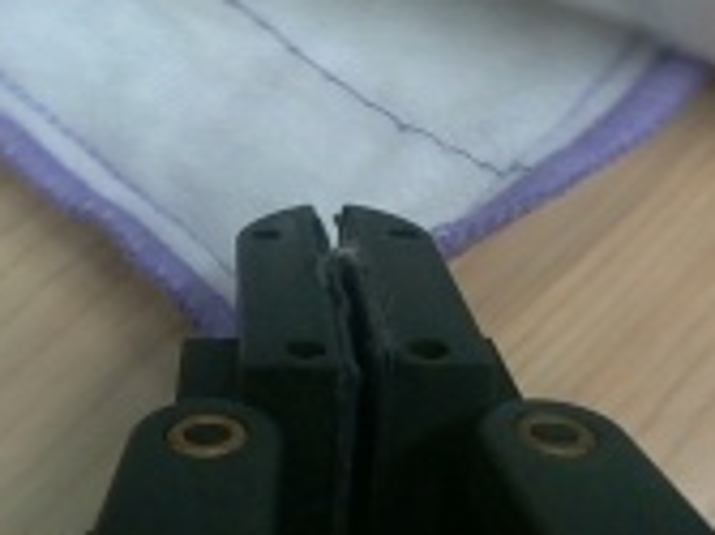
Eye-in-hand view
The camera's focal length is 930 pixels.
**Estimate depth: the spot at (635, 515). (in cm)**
approximately 6.4 centimetres

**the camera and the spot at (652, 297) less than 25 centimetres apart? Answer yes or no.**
yes

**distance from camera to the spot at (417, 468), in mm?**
approximately 78 millimetres

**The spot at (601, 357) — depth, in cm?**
approximately 12.3 centimetres

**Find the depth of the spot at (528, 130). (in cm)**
approximately 12.6 centimetres

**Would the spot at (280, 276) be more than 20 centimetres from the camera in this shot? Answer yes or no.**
no

